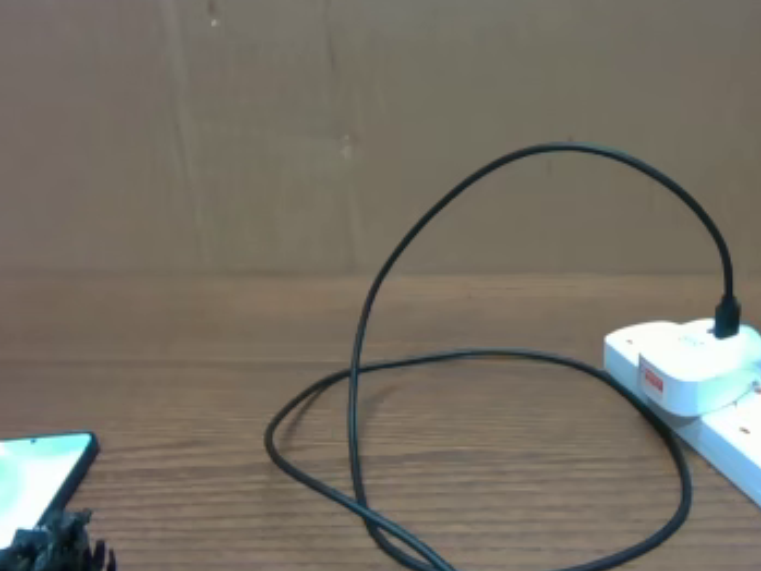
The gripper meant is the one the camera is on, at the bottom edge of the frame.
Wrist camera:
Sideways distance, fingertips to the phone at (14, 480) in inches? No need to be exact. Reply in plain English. The TCP must translate sideways to align with the phone at (14, 480), by 10 inches left.
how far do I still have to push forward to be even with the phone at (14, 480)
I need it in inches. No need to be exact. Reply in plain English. The approach-axis offset between the TCP and the phone at (14, 480) is 9 inches.
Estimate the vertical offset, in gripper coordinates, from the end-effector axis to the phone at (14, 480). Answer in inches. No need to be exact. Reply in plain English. For the arm to point straight at the phone at (14, 480), its up/down shift in the tool frame is 7 inches down.
